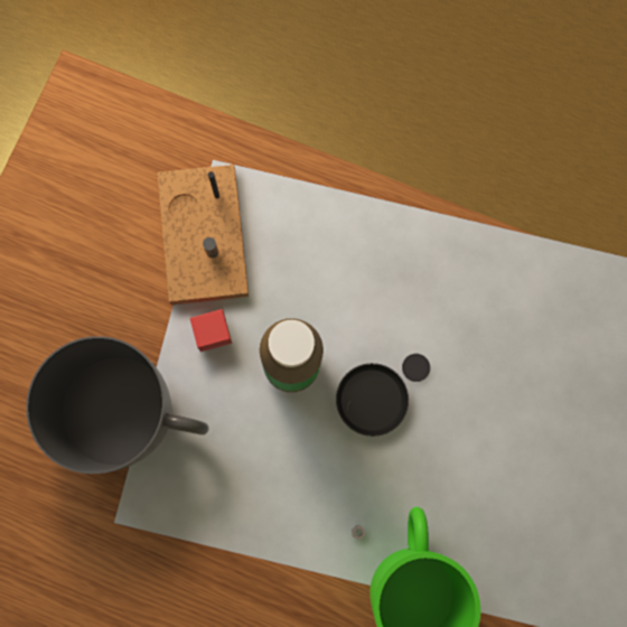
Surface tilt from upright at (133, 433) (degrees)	90 degrees
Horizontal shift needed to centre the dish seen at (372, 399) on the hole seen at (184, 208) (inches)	8.5 in
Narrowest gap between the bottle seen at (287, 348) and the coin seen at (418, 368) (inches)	2.6 in
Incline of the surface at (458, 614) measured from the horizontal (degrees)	87 degrees
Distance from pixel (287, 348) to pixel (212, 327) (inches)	4.8 in
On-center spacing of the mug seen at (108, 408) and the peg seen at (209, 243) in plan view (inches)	5.8 in
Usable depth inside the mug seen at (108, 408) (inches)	2.9 in
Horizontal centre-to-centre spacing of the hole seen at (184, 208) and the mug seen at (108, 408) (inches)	6.7 in
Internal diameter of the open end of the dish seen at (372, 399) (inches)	2.2 in
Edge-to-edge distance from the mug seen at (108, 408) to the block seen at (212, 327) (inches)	1.3 in
